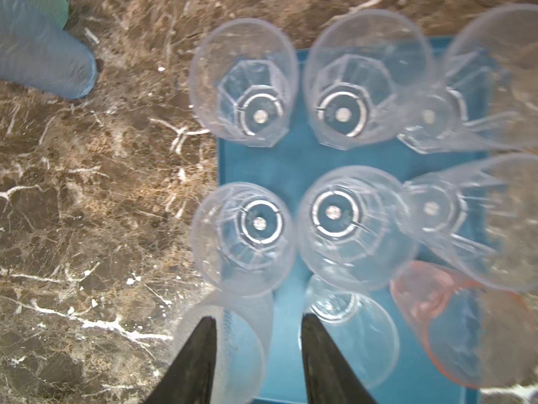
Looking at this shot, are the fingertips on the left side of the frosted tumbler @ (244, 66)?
no
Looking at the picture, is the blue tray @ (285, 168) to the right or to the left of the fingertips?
right
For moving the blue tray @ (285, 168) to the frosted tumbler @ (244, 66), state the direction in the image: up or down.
up
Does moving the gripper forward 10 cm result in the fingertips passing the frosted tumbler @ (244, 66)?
no
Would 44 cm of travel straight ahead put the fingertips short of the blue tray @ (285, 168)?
no
